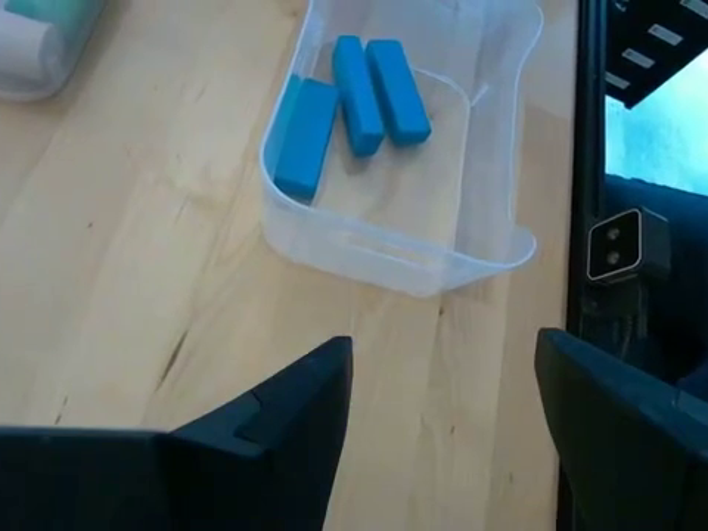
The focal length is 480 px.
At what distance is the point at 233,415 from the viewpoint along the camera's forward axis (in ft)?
0.213

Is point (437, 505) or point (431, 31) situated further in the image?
point (431, 31)

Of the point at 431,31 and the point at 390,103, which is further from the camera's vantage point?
the point at 431,31

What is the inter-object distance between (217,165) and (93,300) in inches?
3.90

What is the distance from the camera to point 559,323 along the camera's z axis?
31.7 centimetres

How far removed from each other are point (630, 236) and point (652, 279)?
0.100ft

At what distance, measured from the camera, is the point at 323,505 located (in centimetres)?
8.4

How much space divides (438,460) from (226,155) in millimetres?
215

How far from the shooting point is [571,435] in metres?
0.084

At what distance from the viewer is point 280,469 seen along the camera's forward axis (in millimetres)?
60

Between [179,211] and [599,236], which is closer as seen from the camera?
[179,211]

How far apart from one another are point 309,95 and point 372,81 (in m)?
0.055

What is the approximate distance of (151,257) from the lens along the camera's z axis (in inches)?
10.12

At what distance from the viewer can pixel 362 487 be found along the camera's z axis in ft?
0.810

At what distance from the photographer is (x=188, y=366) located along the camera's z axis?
24.4 cm

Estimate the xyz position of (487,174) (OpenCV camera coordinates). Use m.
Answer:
(0.097, -0.065, 0.340)

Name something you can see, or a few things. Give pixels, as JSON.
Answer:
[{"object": "clear tray", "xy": [394, 264]}]

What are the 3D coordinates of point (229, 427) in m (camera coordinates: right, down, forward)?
(-0.016, 0.021, 0.061)
